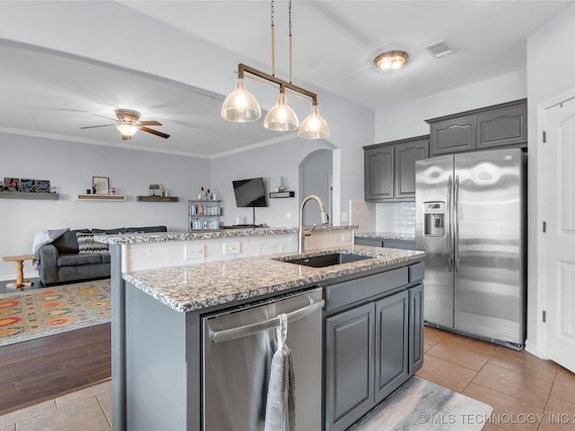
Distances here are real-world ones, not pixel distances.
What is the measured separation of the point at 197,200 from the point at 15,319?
15.1 feet

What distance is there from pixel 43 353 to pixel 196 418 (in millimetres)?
2445

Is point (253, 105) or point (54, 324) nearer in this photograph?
point (253, 105)

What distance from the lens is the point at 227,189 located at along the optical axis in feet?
24.5

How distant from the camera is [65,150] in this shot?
5840 millimetres

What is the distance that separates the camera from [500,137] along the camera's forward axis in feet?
10.2

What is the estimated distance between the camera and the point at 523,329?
2.82m

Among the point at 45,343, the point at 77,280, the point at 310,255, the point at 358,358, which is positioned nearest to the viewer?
the point at 358,358

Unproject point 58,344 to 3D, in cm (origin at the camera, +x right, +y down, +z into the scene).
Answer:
(-216, 122, 281)

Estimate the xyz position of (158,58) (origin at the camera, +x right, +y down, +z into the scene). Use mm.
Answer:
(-1012, -1231, 2356)

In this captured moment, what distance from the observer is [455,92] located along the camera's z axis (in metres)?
3.87

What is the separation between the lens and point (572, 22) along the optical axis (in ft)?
7.83

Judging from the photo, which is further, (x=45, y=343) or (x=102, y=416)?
(x=45, y=343)

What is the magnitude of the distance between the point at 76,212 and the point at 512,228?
6976mm

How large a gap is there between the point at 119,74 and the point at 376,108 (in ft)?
11.1

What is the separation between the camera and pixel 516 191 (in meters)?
2.74

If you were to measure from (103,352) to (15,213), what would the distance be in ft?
14.4

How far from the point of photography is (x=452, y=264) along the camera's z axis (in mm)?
3134

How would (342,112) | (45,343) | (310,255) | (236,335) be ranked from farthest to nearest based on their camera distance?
1. (342,112)
2. (45,343)
3. (310,255)
4. (236,335)

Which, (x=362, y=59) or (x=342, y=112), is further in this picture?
(x=342, y=112)

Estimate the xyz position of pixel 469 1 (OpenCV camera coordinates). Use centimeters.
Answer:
(134, -159, 230)

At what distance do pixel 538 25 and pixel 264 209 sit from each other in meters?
4.93

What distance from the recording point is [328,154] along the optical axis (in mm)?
6022
